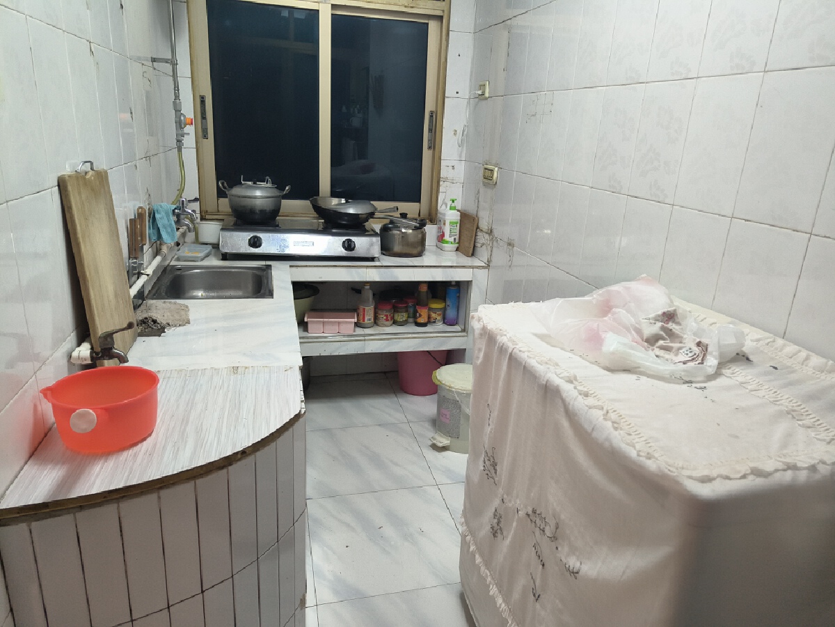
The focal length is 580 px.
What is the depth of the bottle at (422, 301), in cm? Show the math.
Edges: (423, 282), (421, 326)
Real size ≈ 21.3 cm
Apparent size = sqrt((423 - 421)^2 + (326 - 282)^2) = 44 px
Depth = focal length * real size / apparent size = 580 * 21.3 / 44 = 280.8 cm
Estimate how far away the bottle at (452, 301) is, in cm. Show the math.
Edges: (453, 281), (450, 325)
Real size ≈ 21.3 cm
Apparent size = sqrt((453 - 450)^2 + (325 - 281)^2) = 44 px
Depth = focal length * real size / apparent size = 580 * 21.3 / 44 = 280.8 cm
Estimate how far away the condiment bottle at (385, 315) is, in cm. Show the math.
Edges: (384, 300), (384, 327)
Real size ≈ 13.0 cm
Apparent size = 327 - 300 = 27 px
Depth = focal length * real size / apparent size = 580 * 13.0 / 27 = 279.3 cm
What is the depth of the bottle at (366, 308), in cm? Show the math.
Edges: (366, 282), (365, 328)
Real size ≈ 22.1 cm
Apparent size = sqrt((366 - 365)^2 + (328 - 282)^2) = 46 px
Depth = focal length * real size / apparent size = 580 * 22.1 / 46 = 278.7 cm
